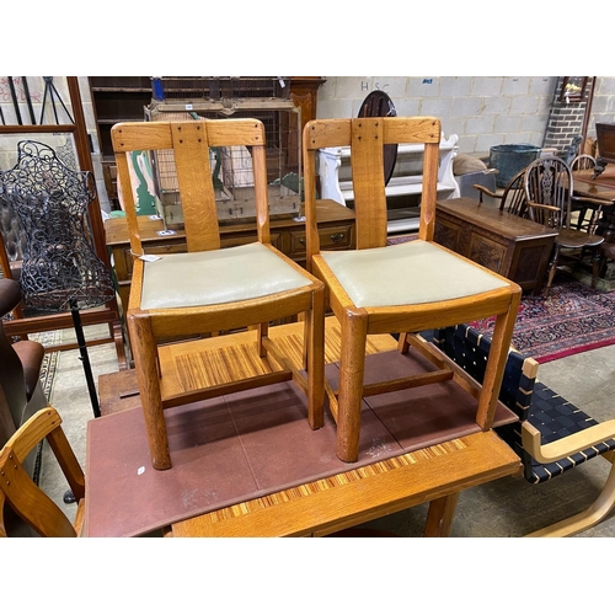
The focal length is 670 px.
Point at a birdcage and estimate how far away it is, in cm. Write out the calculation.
Location: (234, 158)
Endpoints: (153, 100), (300, 190)
Apparent size = √((300 − 153)² + (190 − 100)²) = 172 px
True size ≈ 80.9 cm
Depth = focal length × true size ÷ apparent size = 670 × 80.9 ÷ 172 = 315.1 cm
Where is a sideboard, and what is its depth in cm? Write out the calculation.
Location: (230, 235)
Endpoints: (110, 250), (353, 225)
Apparent size = √((353 − 110)² + (250 − 225)²) = 244 px
True size ≈ 117.4 cm
Depth = focal length × true size ÷ apparent size = 670 × 117.4 ÷ 244 = 322.4 cm
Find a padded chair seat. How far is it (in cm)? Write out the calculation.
Location: (407, 274)
Endpoints: (333, 272), (506, 284)
Apparent size = √((506 − 333)² + (284 − 272)²) = 173 px
True size ≈ 53.5 cm
Depth = focal length × true size ÷ apparent size = 670 × 53.5 ÷ 173 = 207.2 cm
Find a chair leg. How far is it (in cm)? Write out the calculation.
Location: (351, 384)
Endpoints: (347, 461), (356, 311)
Apparent size = √((356 − 347)² + (461 − 311)²) = 150 px
True size ≈ 44.1 cm
Depth = focal length × true size ÷ apparent size = 670 × 44.1 ÷ 150 = 197.0 cm
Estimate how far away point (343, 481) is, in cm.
199.6
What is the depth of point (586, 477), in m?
2.75
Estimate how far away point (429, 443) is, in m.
2.11
